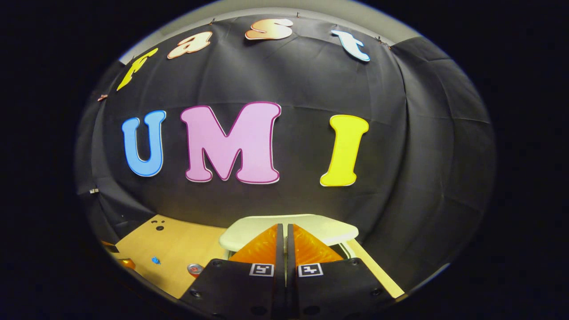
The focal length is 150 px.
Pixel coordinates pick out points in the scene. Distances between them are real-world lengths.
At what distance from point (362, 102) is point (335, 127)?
173 millimetres

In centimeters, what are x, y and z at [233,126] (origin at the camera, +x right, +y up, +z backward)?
(-16.1, 13.7, -42.0)

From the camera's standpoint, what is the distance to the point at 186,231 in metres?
0.522

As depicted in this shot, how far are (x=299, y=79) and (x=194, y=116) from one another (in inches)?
14.94

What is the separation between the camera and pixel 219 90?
378 mm

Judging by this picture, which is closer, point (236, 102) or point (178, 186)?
point (236, 102)

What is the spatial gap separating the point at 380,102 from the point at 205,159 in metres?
0.718

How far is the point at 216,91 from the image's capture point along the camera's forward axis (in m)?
0.378

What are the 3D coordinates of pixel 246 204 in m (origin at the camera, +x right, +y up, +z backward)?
(-0.148, -0.177, -0.523)

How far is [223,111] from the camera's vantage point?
401 mm

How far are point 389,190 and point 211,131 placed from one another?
0.811m

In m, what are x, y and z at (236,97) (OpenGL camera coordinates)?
(-0.155, 0.247, -0.393)

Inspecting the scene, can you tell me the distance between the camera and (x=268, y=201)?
521mm

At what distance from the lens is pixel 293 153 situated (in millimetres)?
465

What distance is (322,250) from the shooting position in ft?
0.292

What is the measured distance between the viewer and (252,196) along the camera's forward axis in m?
0.510

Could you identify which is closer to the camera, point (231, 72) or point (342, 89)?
point (231, 72)

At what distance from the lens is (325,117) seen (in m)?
0.435

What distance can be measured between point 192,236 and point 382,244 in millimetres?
965

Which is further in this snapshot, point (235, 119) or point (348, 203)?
point (348, 203)

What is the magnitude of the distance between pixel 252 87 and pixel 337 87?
290 millimetres
